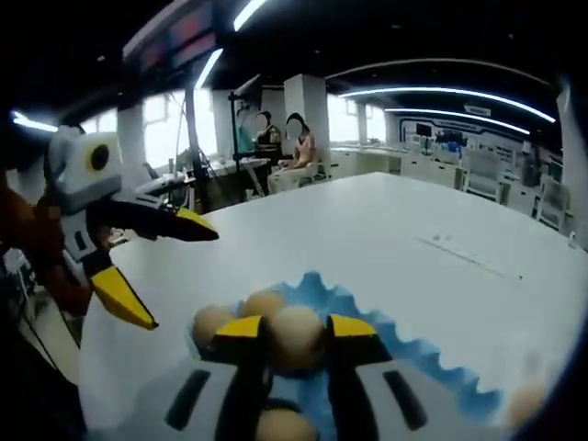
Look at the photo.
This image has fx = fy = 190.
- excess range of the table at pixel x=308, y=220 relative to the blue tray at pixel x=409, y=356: 308 mm
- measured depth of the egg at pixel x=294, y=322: 109 mm
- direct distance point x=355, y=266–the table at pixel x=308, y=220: 179 mm
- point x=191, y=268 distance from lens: 270 mm
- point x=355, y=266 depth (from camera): 256 mm
